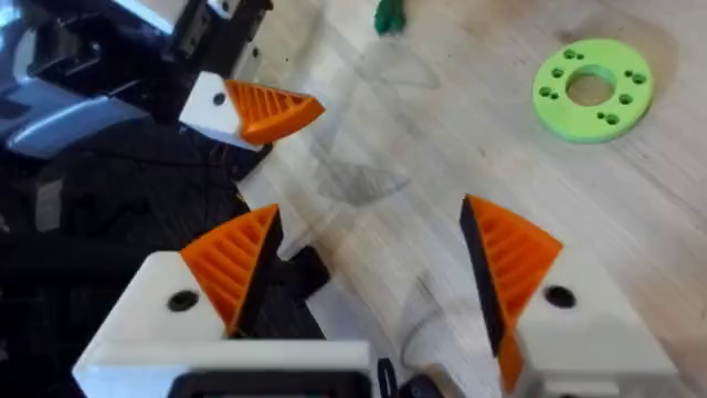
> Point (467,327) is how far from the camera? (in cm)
approximately 36 cm
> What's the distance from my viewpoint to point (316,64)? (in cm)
approximately 49 cm
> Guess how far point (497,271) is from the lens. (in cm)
approximately 13 cm
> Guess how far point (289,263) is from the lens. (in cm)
approximately 42 cm
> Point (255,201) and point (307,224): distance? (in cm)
approximately 8 cm
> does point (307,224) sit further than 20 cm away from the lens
yes
